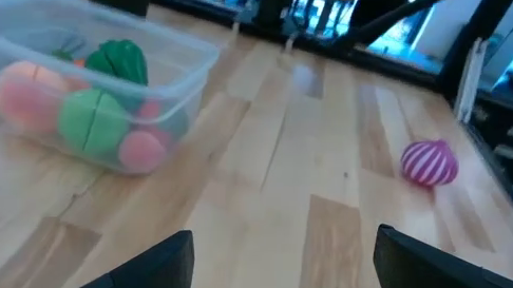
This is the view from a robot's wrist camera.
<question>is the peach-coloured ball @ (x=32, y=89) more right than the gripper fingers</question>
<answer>No.</answer>
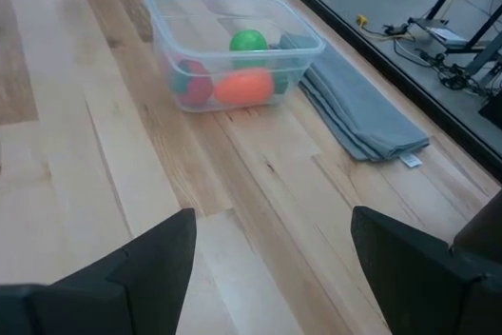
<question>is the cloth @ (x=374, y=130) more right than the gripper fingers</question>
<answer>Yes.</answer>
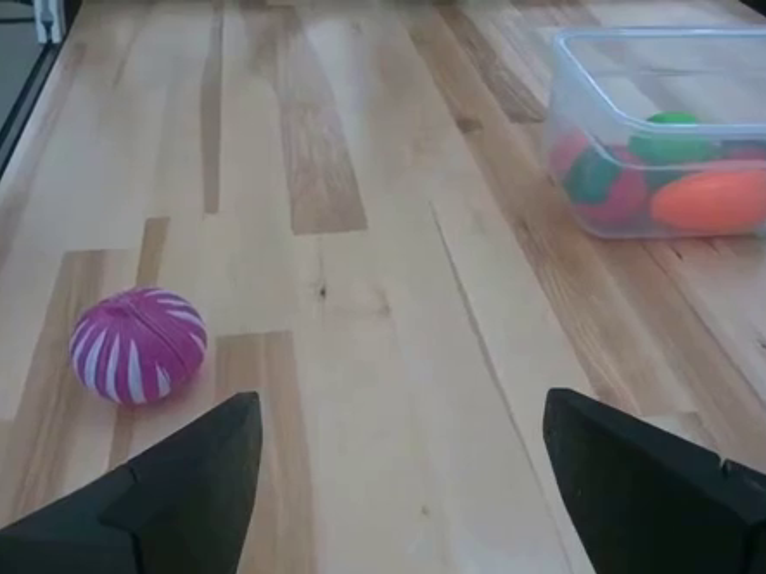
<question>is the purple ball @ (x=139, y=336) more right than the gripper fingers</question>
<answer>No.</answer>
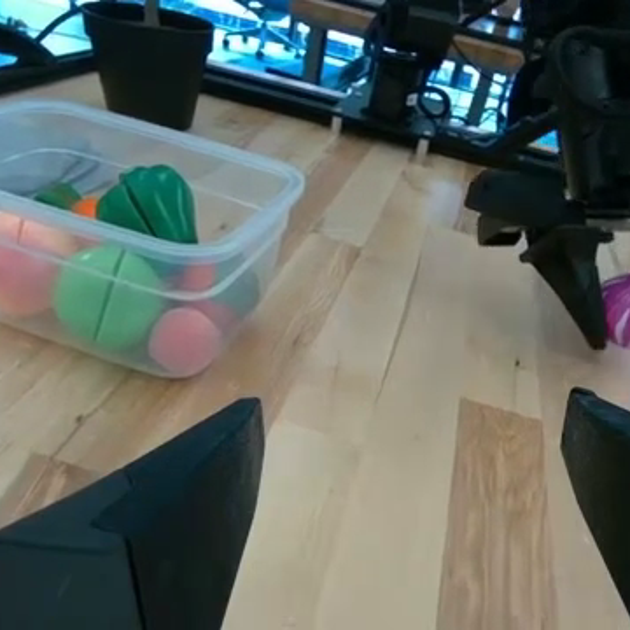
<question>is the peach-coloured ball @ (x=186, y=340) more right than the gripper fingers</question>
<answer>No.</answer>
